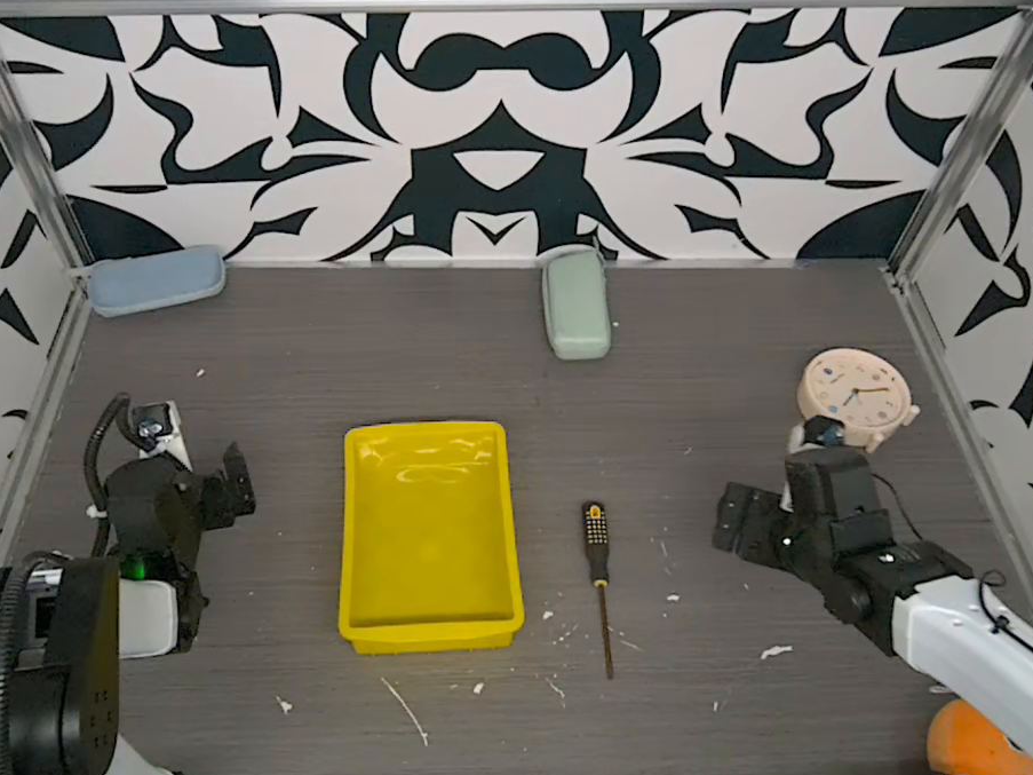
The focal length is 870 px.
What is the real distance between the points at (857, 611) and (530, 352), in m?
0.583
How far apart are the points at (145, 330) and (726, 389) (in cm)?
78.3
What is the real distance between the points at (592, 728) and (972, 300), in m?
0.747
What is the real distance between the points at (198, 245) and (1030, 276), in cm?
107.5
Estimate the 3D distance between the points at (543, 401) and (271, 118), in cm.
49.8
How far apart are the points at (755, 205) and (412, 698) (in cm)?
79.3
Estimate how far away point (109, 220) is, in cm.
121.2
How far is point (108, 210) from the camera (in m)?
1.199
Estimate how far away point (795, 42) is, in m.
1.026
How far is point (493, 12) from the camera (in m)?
0.995
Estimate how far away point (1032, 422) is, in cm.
101.7
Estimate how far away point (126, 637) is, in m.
0.607
